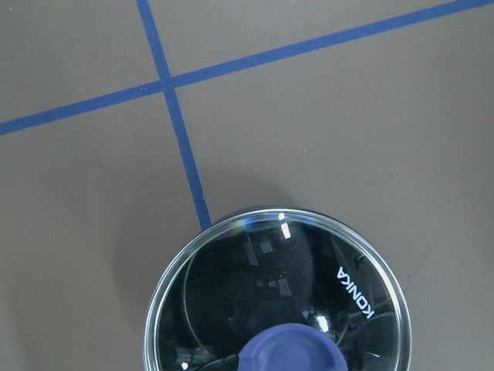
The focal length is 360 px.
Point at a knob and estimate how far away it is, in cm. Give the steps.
Location: (294, 352)
Opposite edges: (244, 347), (337, 347)
Span in pixels = 337 - 244 = 93 px
Real span ≈ 4.8 cm
Depth = focal length * real span / span in pixels = 360 * 4.8 / 93 = 18.6 cm
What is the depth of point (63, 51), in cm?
31.3
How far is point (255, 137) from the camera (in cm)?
32.0
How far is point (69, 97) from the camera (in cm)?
31.4
